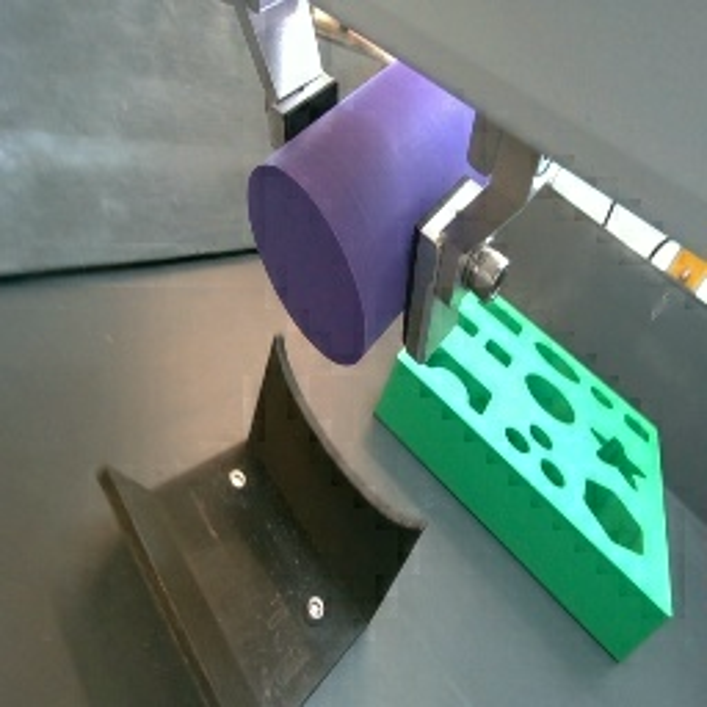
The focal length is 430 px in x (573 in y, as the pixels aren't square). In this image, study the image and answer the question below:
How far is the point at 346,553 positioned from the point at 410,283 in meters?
0.162

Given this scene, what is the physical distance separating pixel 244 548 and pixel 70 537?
88mm

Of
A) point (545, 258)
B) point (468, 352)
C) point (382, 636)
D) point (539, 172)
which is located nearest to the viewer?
point (539, 172)

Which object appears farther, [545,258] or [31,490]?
[545,258]

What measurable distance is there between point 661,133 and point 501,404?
32.8 cm

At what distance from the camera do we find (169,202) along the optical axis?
1.280ft

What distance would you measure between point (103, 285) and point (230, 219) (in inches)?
5.38

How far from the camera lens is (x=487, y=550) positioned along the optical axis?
0.327m

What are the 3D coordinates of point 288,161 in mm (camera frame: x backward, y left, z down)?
(-115, 15, -38)

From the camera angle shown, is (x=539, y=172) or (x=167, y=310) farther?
(x=167, y=310)

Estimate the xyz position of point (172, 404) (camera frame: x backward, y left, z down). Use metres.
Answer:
(-0.297, 0.120, 0.027)

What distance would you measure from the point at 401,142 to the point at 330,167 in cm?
2.1

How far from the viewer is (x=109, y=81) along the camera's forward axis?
0.361 meters

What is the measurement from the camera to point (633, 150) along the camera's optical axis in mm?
59

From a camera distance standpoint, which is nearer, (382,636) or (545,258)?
(382,636)

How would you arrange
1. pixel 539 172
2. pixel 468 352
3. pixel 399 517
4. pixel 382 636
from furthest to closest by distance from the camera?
pixel 468 352 → pixel 382 636 → pixel 399 517 → pixel 539 172

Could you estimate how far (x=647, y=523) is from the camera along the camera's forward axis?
13.41 inches

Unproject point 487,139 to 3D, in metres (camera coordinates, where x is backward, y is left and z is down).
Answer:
(-0.098, -0.032, -0.037)

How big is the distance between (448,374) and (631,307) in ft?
0.997

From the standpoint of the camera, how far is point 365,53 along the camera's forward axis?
0.633 m

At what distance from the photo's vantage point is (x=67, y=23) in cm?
34.2

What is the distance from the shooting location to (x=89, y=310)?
319mm

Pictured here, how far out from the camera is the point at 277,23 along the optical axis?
128 mm
